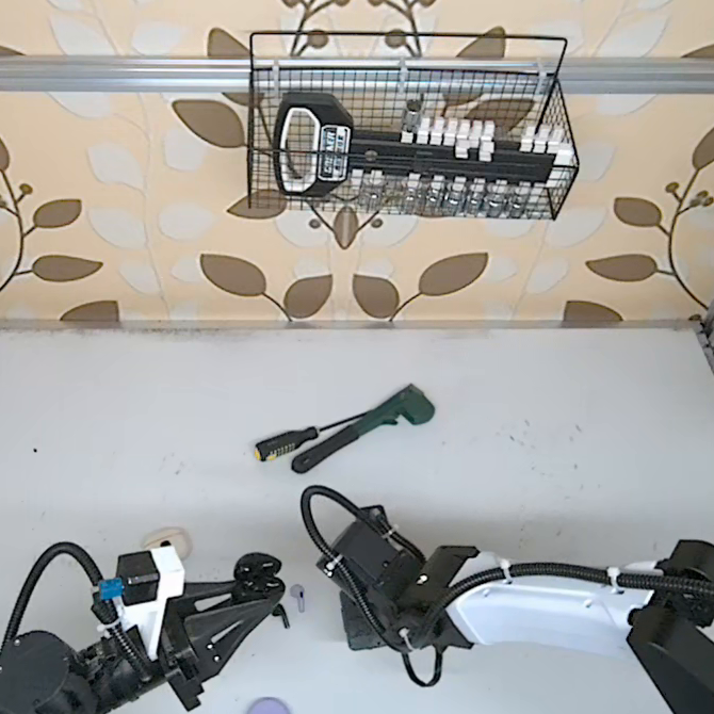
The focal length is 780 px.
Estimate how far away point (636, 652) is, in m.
0.48
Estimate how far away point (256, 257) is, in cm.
115.7
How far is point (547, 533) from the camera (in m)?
1.00
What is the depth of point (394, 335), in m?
1.23
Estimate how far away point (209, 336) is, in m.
1.22
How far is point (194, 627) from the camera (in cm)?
64.3
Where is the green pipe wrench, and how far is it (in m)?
(411, 405), 1.109 m
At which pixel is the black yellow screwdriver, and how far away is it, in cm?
(271, 447), 105.2 cm
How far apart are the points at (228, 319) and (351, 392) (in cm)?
24.8
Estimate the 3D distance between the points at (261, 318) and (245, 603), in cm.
66.2
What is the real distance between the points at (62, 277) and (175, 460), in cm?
34.9
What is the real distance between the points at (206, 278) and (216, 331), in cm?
8.4
